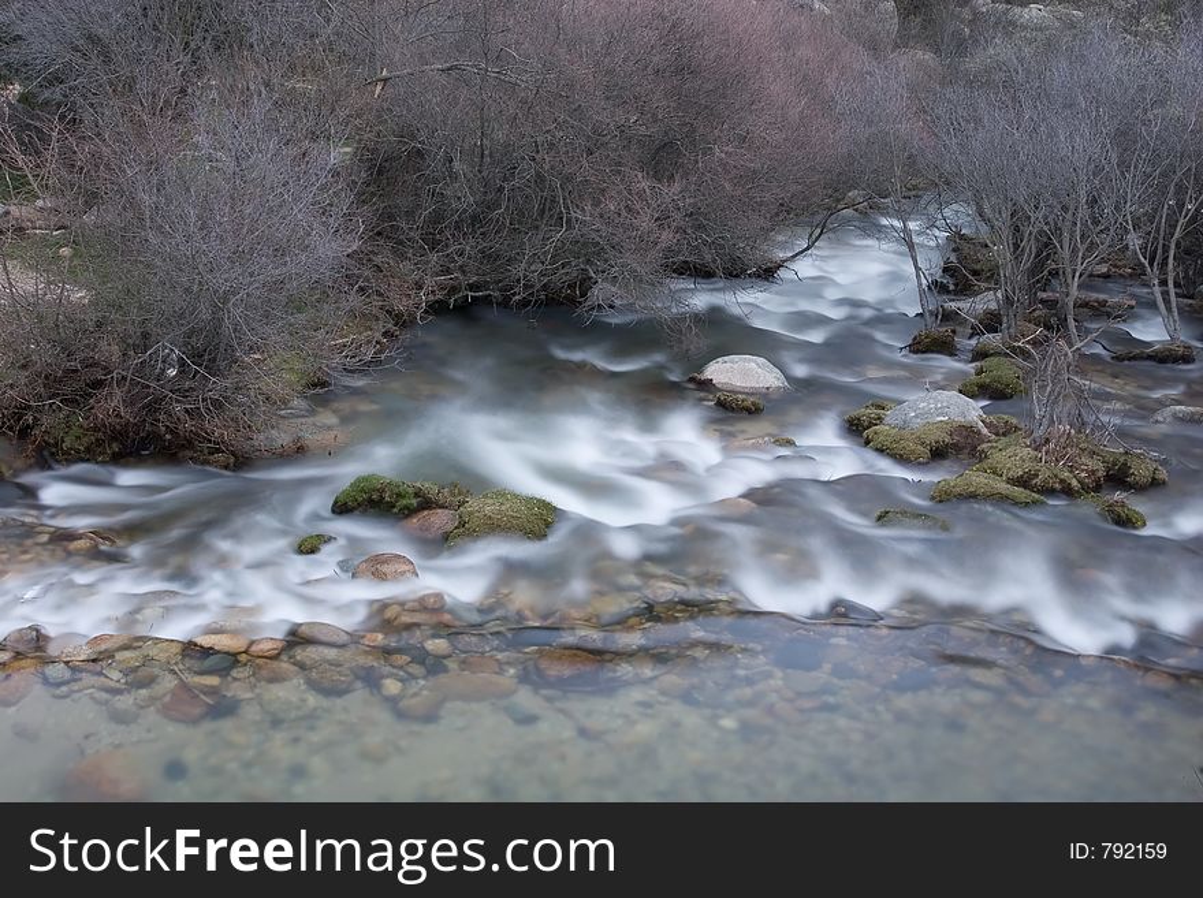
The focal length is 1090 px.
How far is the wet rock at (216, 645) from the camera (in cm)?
694.9
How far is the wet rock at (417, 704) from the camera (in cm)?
642.2
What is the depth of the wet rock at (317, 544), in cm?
830.5
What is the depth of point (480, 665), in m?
6.852
